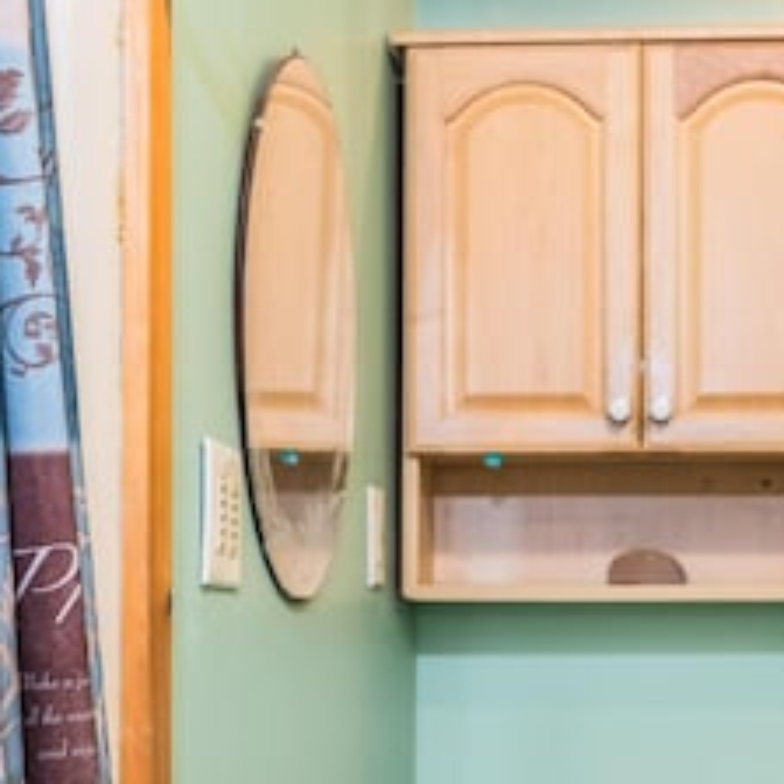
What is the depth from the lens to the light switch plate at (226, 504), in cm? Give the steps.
Edge pixels: (222, 442), (222, 590)
Real size across the view ≈ 13.2 cm
Size in pixels = 590 - 442 = 148 px
Focal length ≈ 1570 px
Depth = focal length * real size / size in pixels = 1570 * 13.2 / 148 = 140.0 cm
